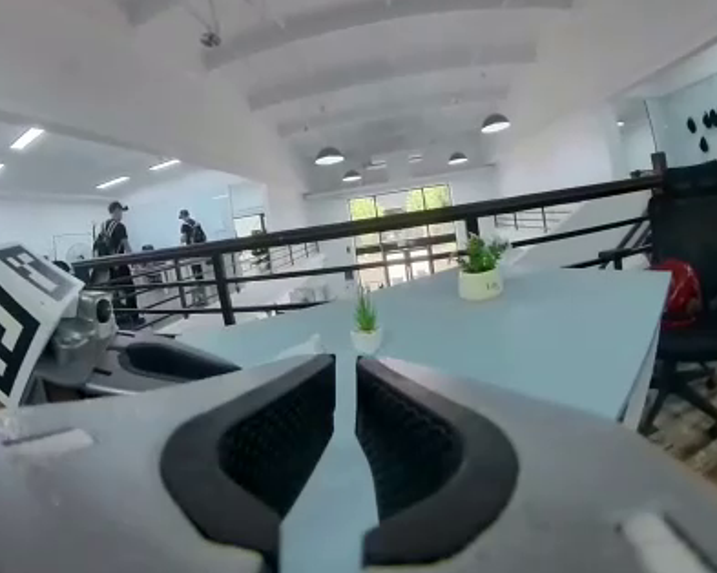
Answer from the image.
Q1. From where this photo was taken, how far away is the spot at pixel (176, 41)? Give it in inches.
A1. 87.1 in

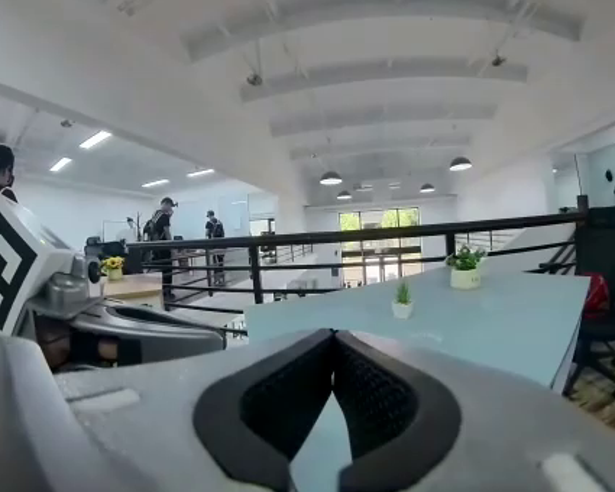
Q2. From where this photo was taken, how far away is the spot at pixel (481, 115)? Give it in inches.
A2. 143.4 in

